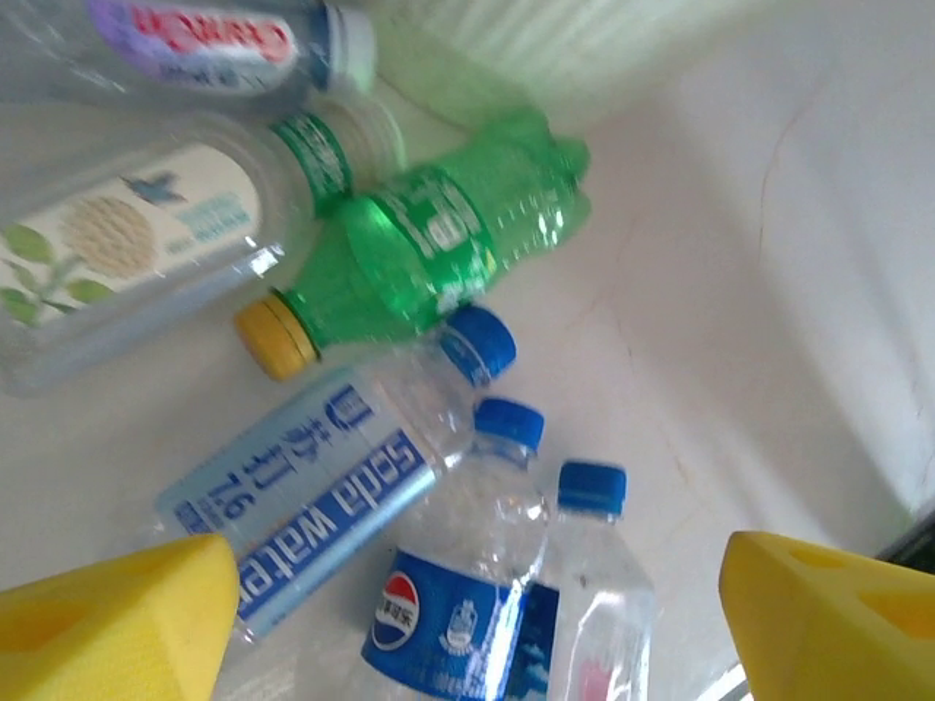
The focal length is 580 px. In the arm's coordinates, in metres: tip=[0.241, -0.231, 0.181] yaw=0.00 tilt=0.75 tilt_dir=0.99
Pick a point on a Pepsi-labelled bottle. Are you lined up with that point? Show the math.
Pepsi-labelled bottle: pixel (452, 615)
Spot straight below the gripper: (332, 502)
Error right in the image ~ 0.044 m
Error up in the image ~ -0.042 m
Image right, in the arm's axes = (cos(yaw), sin(yaw)) = (cos(0.00), sin(0.00)) = (1.000, 0.000)
Image up, in the arm's axes = (-sin(yaw), cos(yaw)) = (0.000, 1.000)
Move = error right * image right + error up * image up = 0.044 * (1.000, 0.000) + (-0.042) * (0.000, 1.000) = (0.044, -0.042) m
Target = tip + move = (0.241, -0.231) + (0.044, -0.042) = (0.285, -0.273) m
Distance to move = sqrt(0.044**2 + (-0.042)**2) = 0.061 m
Lined up (within 0.02 m)? 0.061 >= 0.02, so no
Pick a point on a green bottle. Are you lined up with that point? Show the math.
Green bottle: pixel (425, 249)
Spot straight below the gripper: (332, 502)
Error right in the image ~ 0.029 m
Error up in the image ~ 0.087 m
Image right, in the arm's axes = (cos(yaw), sin(yaw)) = (cos(0.00), sin(0.00)) = (1.000, 0.000)
Image up, in the arm's axes = (-sin(yaw), cos(yaw)) = (0.000, 1.000)
Move = error right * image right + error up * image up = 0.029 * (1.000, 0.000) + 0.087 * (0.000, 1.000) = (0.029, 0.087) m
Target = tip + move = (0.241, -0.231) + (0.029, 0.087) = (0.270, -0.144) m
Distance to move = sqrt(0.029**2 + 0.087**2) = 0.092 m
Lined up (within 0.02 m)? 0.092 >= 0.02, so no
